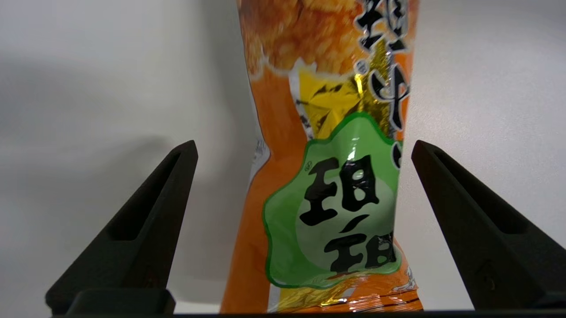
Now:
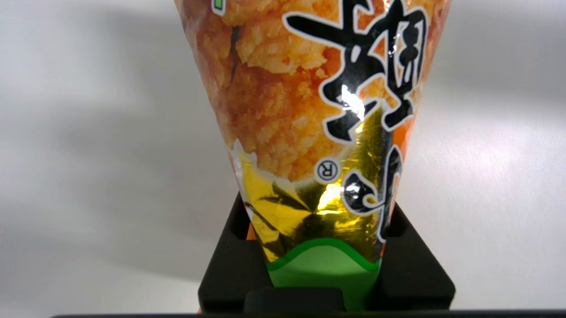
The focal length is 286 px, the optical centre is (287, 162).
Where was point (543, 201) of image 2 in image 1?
[550, 141]
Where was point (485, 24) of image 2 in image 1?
out of view
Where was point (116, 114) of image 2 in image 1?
out of view
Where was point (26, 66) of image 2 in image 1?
out of view
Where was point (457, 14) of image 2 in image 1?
out of view
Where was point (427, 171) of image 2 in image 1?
[432, 108]
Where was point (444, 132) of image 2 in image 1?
[453, 59]
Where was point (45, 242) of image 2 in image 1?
out of view
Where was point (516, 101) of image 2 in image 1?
[535, 21]
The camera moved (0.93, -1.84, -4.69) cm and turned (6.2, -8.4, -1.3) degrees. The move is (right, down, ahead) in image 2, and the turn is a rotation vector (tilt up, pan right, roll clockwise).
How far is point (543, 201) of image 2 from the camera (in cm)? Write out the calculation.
Same point in image 1: (550, 141)
Lens distortion: small
With the camera's turn undone = (550, 141) rotated by (-6.2, 8.4, 1.3) degrees = (640, 179)
Parallax in x = 640 - 543 = 97 px
Pixels from centre = 640 - 287 = 353 px
Depth = (focal length * move right - pixels from centre * move ahead) / parallax = (286 * 0.93 - 353 * (-4.69)) / 97 = (265.98 - (-1655.57)) / 97 = 1921.55 / 97 = 19.8 cm
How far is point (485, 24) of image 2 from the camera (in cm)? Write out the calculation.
Same point in image 1: out of view, so can't triangulate
Depth: about 19.3 cm
